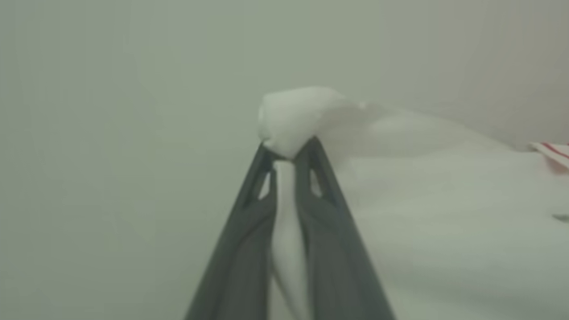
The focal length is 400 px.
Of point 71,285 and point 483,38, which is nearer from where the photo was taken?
point 483,38

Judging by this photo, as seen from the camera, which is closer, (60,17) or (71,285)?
(60,17)

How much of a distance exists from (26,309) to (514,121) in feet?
1.01

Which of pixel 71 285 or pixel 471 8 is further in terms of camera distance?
pixel 71 285

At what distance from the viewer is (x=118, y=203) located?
0.764ft

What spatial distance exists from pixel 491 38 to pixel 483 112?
3.8 centimetres

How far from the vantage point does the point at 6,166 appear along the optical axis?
0.23 meters

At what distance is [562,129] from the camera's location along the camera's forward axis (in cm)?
19.8

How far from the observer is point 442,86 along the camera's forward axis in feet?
0.65

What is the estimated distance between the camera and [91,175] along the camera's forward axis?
23.0 cm

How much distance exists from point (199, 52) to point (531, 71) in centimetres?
17.3

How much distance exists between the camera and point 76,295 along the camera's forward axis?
0.25 m

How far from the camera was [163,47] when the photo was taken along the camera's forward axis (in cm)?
20.6

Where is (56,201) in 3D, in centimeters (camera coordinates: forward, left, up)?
(23.6, 13.1, -2.3)

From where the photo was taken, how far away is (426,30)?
0.19 metres

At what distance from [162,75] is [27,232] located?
128 mm

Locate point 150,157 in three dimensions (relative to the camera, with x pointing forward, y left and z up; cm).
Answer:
(22.4, 7.4, 0.2)
